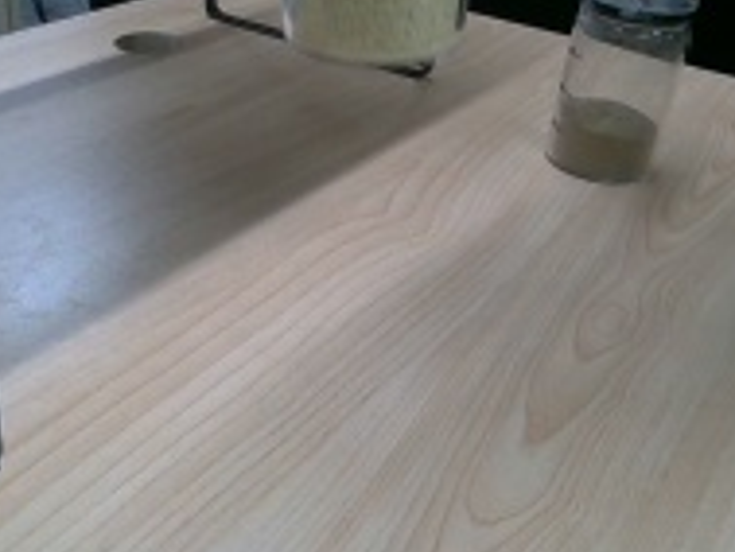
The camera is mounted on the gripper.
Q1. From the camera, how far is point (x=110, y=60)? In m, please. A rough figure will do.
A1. 0.66 meters.

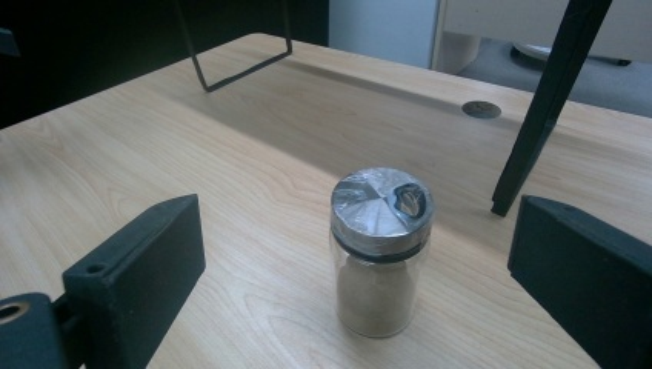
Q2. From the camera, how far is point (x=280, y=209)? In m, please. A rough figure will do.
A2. 0.37 meters.

